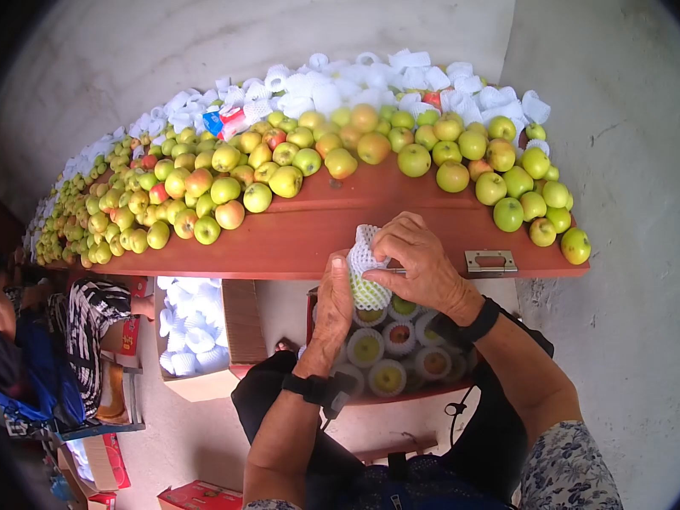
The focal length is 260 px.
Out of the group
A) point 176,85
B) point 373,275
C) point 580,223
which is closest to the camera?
point 373,275

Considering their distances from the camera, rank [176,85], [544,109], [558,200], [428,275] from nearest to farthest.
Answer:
[428,275]
[558,200]
[544,109]
[176,85]

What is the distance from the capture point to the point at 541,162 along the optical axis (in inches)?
15.15

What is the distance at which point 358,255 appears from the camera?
0.316 meters

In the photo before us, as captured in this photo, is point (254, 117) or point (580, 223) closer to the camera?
point (580, 223)

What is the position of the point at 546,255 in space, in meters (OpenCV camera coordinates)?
(0.408, -0.003, 0.399)

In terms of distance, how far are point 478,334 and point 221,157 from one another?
0.583 m

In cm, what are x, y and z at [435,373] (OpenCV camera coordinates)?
(21.2, 26.8, 51.6)

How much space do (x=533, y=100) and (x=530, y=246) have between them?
0.446 meters

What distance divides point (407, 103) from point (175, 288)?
0.854 meters

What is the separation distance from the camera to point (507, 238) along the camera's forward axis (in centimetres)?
43.0

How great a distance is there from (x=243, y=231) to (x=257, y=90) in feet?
1.477

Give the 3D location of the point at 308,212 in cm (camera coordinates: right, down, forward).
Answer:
(-6.3, -8.6, 52.1)

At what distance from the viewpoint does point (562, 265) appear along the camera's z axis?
1.287 ft

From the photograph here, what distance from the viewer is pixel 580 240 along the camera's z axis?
34.9 centimetres

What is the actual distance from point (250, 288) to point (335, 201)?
0.410 m

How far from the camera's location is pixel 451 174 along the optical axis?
459mm

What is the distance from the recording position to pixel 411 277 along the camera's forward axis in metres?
0.282

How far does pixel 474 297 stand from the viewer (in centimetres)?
27.8

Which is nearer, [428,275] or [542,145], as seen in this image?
[428,275]

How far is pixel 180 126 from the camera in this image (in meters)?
0.708

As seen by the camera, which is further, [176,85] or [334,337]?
[176,85]

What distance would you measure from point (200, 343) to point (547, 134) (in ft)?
3.649
